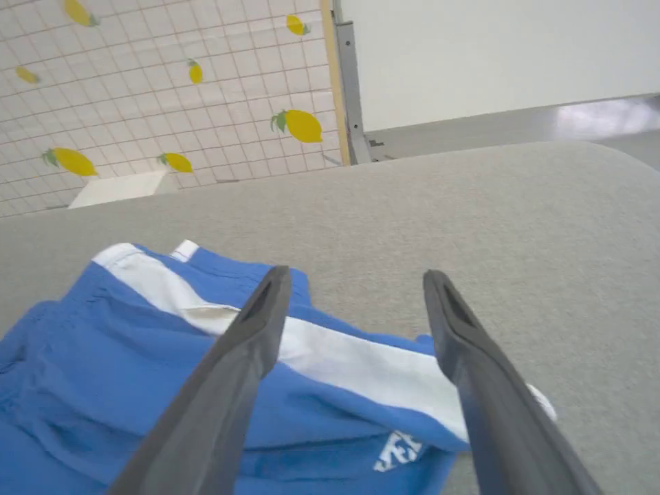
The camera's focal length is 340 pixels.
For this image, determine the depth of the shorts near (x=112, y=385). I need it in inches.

~7 in

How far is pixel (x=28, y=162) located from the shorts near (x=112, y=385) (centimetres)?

~99 cm

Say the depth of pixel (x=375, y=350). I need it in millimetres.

~172 mm

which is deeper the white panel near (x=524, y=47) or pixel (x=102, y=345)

the white panel near (x=524, y=47)

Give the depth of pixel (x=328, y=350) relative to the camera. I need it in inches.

~7 in

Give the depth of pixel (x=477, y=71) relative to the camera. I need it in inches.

~36 in

